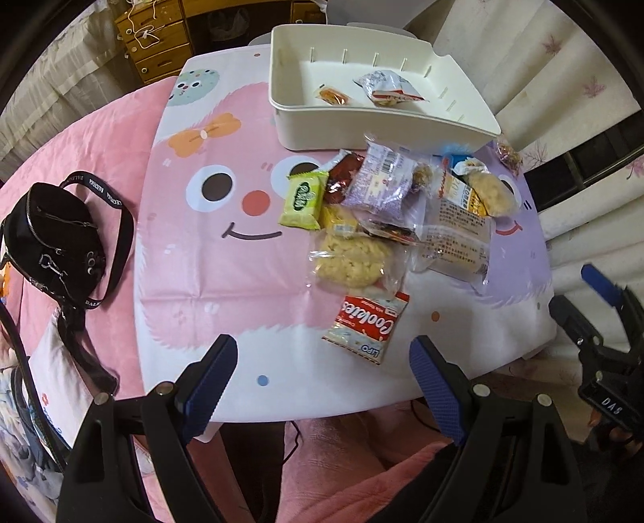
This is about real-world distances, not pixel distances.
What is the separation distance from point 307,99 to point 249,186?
17.7 cm

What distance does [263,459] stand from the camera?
76.6 cm

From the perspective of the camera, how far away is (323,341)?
0.26 m

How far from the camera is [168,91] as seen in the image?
17.11 inches

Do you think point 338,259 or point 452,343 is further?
point 452,343

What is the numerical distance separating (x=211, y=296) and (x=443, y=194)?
1.025 feet

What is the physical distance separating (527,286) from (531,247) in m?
0.07

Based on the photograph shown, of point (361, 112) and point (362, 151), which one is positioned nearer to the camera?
point (361, 112)

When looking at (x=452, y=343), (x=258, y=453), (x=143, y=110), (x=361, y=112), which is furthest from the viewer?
(x=258, y=453)

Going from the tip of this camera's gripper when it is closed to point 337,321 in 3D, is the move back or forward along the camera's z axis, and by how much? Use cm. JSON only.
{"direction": "forward", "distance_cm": 12.4}

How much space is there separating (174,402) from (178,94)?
18.85 inches

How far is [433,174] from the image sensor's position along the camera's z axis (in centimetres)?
26.9

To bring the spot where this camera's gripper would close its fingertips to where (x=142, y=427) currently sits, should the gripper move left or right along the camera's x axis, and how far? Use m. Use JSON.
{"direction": "left", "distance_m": 0.058}

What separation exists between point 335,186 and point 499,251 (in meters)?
0.26

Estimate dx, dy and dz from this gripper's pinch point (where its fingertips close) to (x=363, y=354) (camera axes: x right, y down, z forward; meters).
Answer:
(0.045, 0.051, 0.118)

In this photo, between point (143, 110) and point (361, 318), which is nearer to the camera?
point (361, 318)

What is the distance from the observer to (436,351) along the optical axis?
3.67 inches

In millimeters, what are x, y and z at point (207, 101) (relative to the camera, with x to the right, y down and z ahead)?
(-184, -279, 302)

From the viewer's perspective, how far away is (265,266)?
0.875 feet

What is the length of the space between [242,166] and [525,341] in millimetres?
495

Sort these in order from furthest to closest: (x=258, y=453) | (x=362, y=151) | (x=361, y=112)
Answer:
(x=258, y=453)
(x=362, y=151)
(x=361, y=112)

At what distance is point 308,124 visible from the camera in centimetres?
23.7

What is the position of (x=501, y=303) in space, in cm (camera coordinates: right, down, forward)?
(26.4, 4.5, 28.9)

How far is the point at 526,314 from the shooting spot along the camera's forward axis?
292mm

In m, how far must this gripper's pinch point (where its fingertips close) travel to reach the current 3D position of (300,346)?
0.14

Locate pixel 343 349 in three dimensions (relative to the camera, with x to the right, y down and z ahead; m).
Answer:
(0.026, 0.083, 0.260)

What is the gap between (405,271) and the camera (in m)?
0.28
